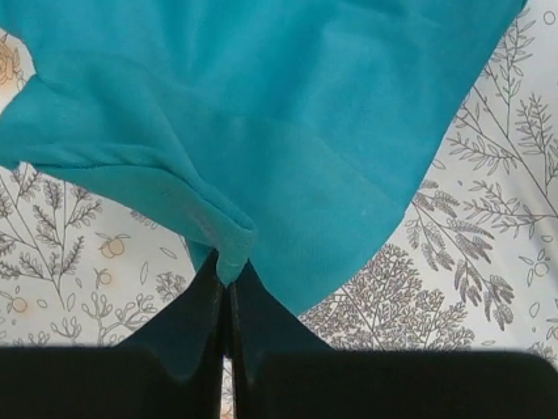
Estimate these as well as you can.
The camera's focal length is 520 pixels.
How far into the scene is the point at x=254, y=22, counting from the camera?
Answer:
The camera is 23.7 centimetres from the point at x=254, y=22.
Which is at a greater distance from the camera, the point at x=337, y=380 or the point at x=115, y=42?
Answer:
The point at x=115, y=42 is deeper.
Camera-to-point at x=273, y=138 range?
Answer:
Its depth is about 24.1 centimetres.
